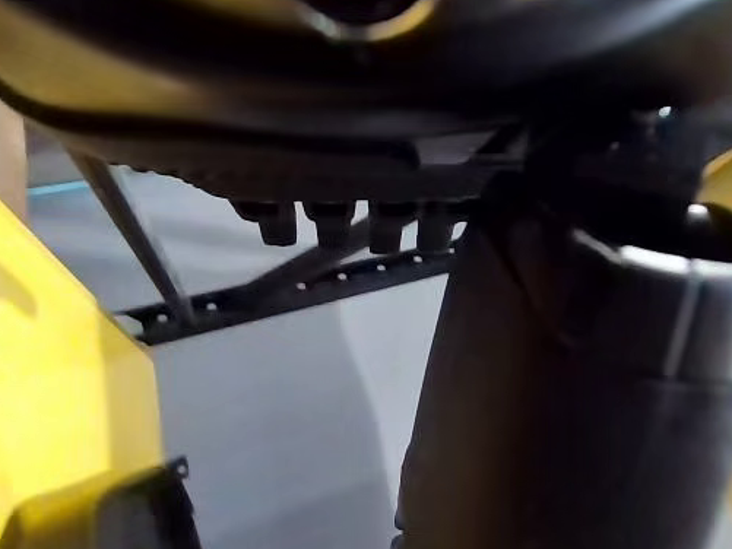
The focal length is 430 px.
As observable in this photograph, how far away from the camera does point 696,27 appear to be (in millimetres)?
42

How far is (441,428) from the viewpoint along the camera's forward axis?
0.209 feet

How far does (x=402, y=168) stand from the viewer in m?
0.062

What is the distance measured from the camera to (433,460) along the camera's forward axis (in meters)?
0.066

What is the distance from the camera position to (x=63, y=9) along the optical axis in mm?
42

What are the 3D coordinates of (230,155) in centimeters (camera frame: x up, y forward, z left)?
(1.6, 5.9, 1.8)

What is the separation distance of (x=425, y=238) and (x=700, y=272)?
79mm

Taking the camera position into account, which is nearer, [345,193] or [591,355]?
[591,355]

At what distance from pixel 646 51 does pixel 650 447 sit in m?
0.040

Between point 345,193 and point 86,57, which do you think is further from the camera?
point 345,193

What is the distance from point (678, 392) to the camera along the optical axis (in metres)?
0.043

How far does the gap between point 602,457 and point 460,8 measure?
48mm

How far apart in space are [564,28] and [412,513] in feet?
0.229

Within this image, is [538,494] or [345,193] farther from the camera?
[345,193]

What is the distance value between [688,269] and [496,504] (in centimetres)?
3.6

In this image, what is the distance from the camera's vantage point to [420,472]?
6.9cm

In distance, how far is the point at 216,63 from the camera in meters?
0.044

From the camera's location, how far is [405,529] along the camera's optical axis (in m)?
0.074

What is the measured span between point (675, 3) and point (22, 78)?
6.8 centimetres

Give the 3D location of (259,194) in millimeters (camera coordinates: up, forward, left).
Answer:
(14, 77, 19)

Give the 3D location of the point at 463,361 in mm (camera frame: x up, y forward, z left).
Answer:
(-12, 59, -13)
